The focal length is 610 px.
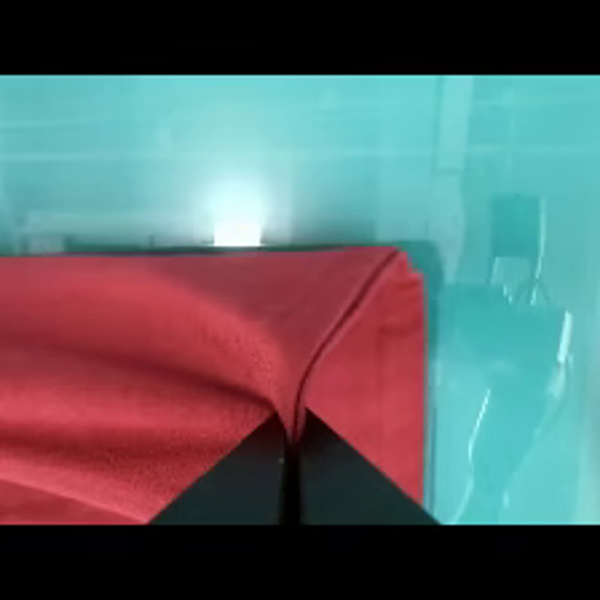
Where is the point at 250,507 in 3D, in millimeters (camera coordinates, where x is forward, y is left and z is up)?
(109, 2, -31)

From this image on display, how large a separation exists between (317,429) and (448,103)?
0.570ft

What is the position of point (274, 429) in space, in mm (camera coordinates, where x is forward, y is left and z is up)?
(149, -3, -24)

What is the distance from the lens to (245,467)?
0.125m

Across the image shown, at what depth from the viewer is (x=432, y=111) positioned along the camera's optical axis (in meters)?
0.259

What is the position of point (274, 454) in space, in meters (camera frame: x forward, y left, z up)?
(0.133, -0.003, -0.026)

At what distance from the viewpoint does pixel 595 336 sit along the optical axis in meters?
0.260

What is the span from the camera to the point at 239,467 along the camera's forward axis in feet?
0.411

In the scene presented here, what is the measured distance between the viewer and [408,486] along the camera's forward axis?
0.281 m

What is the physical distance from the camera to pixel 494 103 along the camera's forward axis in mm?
254

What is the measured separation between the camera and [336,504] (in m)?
0.116

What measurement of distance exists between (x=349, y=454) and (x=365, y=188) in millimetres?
164

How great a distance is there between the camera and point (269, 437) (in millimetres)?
143

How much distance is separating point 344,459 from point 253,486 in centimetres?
2.5

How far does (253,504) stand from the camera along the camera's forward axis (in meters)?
0.110
